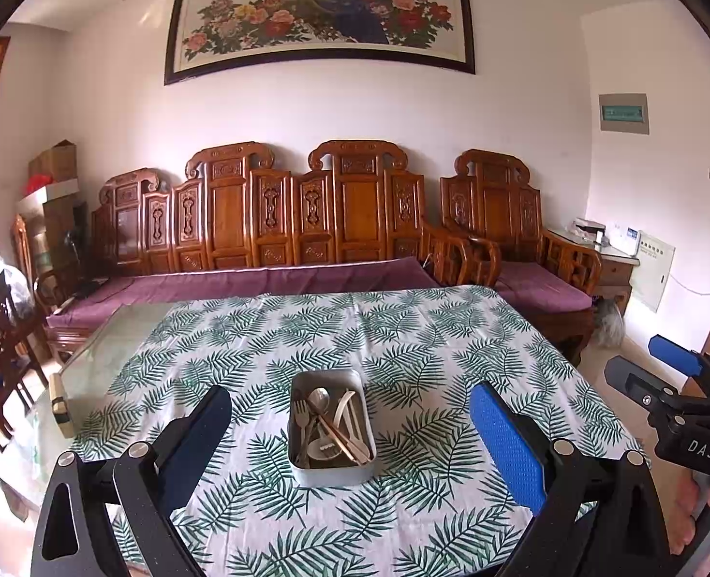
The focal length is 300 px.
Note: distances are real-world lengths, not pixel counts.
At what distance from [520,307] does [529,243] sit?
74.7cm

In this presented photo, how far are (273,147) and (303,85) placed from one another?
1.302 feet

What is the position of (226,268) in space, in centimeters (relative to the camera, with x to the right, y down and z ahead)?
(-69.7, -11.3, 151.3)

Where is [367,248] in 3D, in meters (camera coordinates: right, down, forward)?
(0.065, -0.210, 1.571)

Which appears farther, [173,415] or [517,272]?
[517,272]

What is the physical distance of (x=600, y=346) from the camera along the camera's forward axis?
139.8cm

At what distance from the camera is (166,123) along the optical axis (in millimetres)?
1297

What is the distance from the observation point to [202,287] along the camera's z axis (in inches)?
50.53

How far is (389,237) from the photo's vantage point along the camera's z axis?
1.569 m

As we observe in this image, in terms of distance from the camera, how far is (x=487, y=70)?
1.333m

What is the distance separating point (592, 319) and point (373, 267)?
3.945 ft

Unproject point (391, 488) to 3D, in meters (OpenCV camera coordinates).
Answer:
(0.053, 0.284, 0.354)

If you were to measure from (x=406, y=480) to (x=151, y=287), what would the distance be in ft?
4.903

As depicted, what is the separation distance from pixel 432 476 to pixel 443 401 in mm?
170

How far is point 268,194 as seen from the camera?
1479mm

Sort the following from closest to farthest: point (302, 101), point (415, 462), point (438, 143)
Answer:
point (415, 462) < point (302, 101) < point (438, 143)

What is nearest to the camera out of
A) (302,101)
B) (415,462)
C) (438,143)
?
(415,462)

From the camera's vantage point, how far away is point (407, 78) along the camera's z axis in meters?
1.355

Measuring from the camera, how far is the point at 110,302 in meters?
1.123

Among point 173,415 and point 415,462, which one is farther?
point 173,415

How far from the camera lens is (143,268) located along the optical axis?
1465mm

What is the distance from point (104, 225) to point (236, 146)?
1.038 meters

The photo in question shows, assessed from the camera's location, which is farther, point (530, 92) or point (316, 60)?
point (530, 92)
